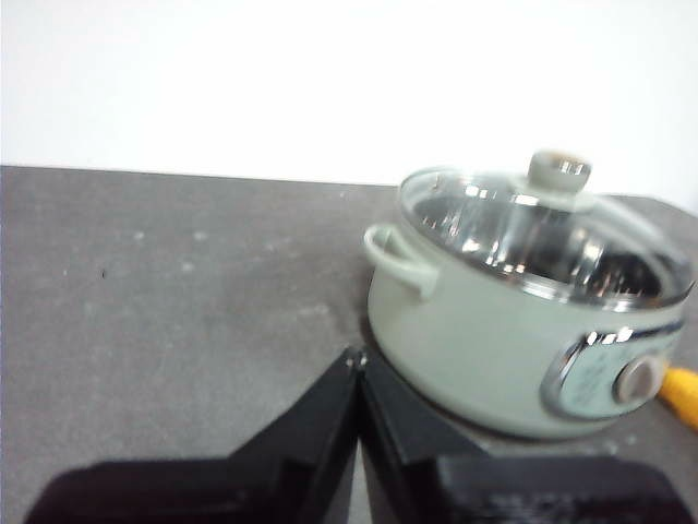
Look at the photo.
Operator: To blur out the knob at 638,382 for privacy, which half of the image should I blur, left or right?
Robot: Right.
Operator: If someone blew on the pot at 527,299 from the side facing the middle of the photo, which way would it drift in the image, left or right?
Robot: Right.
Operator: Which edge of the image, left or right, is the gripper closer to than the knob is?
Robot: Left.
